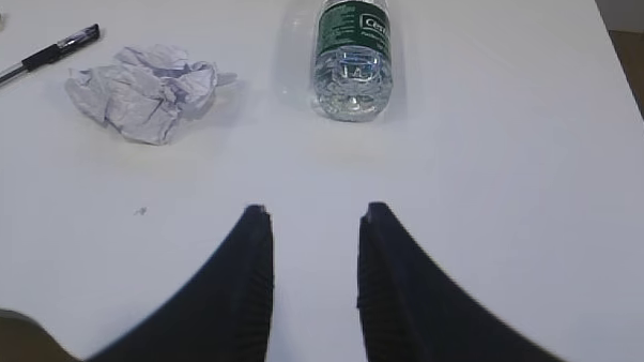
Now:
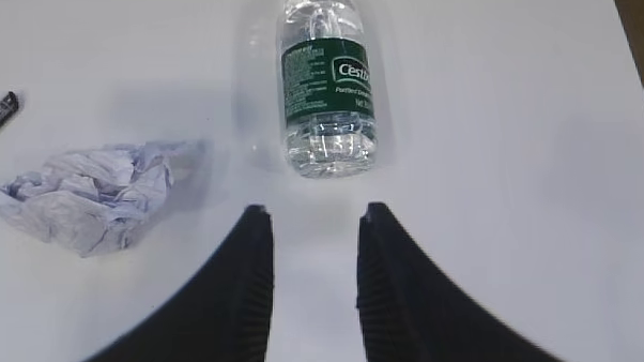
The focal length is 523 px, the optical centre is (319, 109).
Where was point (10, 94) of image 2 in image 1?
[94, 26]
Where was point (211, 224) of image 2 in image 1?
[238, 139]
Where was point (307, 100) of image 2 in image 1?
[336, 38]
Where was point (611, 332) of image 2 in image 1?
[602, 280]
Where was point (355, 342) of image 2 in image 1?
[353, 247]
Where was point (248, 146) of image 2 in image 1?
[280, 90]
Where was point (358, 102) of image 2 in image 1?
[379, 46]
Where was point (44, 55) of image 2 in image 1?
[128, 8]
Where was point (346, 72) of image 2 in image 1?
[371, 24]
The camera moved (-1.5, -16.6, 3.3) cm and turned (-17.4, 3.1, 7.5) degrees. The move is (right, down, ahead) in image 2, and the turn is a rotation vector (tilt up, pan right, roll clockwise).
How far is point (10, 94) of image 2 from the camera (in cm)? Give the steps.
In image 1: (94, 26)
Lens distortion: small
Corrected for the turn = (94, 26) rotated by (17.4, -3.1, -7.5) degrees = (15, -118)
Parallax in y = -118 - 94 = -212 px
Pixels from centre = -118 - 109 = -227 px
Depth = (focal length · move down - pixels from centre · move ahead) / parallax = (523 · (-16.6) - (-227) · 3.3) / (-212) = (-8681.8 - (-749.1)) / (-212) = -7932.7 / (-212) = 37.4 cm
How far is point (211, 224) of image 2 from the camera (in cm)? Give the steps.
In image 1: (238, 139)
Lens distortion: small
Corrected for the turn = (238, 139) rotated by (17.4, -3.1, -7.5) degrees = (200, -10)
Parallax in y = -10 - 224 = -234 px
Pixels from centre = -10 - 109 = -119 px
Depth = (focal length · move down - pixels from centre · move ahead) / parallax = (523 · (-16.6) - (-119) · 3.3) / (-234) = (-8681.8 - (-392.7)) / (-234) = -8289.1 / (-234) = 35.4 cm
